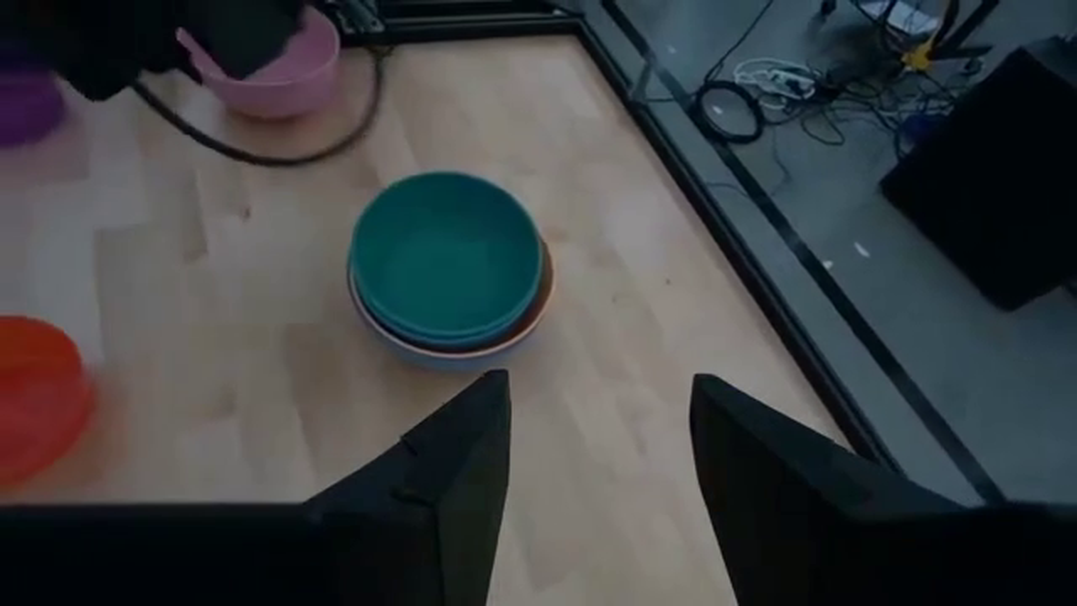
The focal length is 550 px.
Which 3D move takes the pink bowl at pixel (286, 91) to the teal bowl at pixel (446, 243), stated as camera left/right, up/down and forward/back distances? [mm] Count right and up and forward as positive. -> [+169, -157, -56]
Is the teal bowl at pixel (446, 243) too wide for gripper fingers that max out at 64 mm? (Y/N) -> Y
